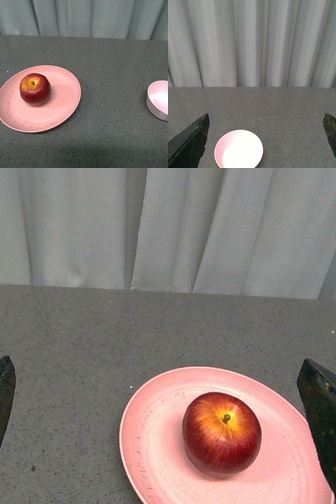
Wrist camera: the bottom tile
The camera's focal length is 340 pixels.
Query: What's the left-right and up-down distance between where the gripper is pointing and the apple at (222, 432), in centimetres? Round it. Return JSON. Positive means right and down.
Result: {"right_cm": 9, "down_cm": 21}
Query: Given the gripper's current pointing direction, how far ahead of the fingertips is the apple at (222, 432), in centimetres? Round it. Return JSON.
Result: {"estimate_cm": 15}
